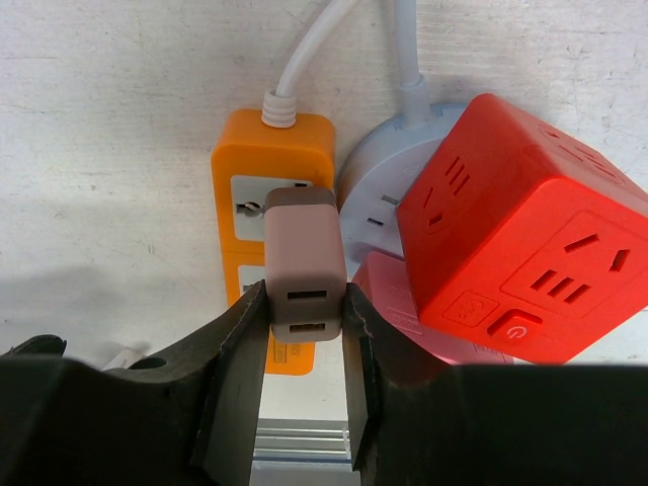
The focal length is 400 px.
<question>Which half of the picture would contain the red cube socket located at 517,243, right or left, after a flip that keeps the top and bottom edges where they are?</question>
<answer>left</answer>
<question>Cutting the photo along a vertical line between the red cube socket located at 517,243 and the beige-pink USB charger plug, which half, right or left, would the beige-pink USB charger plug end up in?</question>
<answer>left</answer>
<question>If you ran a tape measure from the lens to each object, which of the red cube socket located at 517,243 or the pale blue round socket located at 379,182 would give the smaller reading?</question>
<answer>the red cube socket</answer>
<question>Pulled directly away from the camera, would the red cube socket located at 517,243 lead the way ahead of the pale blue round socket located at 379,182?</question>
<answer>no</answer>
